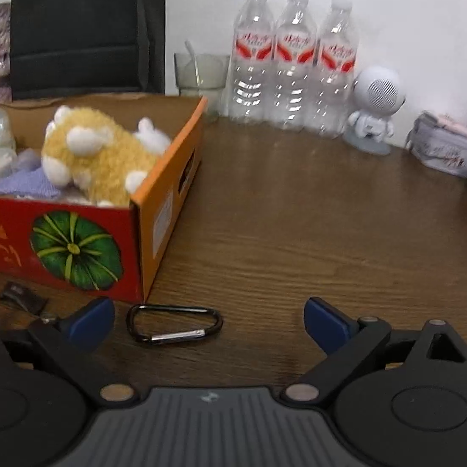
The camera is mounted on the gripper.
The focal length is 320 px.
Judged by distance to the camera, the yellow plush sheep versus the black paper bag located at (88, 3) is closer.
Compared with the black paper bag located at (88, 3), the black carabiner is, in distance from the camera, closer.
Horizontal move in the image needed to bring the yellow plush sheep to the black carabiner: right.
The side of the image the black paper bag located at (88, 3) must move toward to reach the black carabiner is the right.
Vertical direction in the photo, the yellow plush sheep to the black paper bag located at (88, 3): up.
